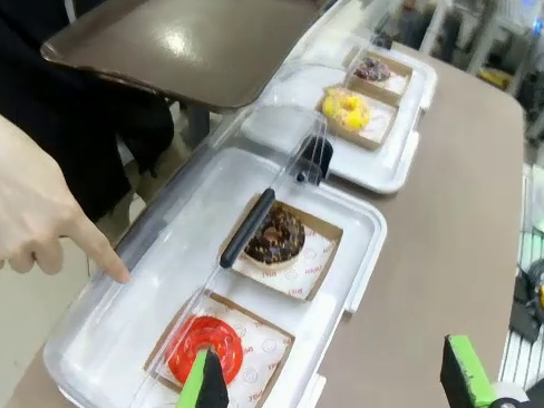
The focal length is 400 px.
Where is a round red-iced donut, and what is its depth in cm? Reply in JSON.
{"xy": [207, 331], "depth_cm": 46.9}
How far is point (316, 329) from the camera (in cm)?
51.5
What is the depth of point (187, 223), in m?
0.580
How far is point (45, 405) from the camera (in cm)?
41.1
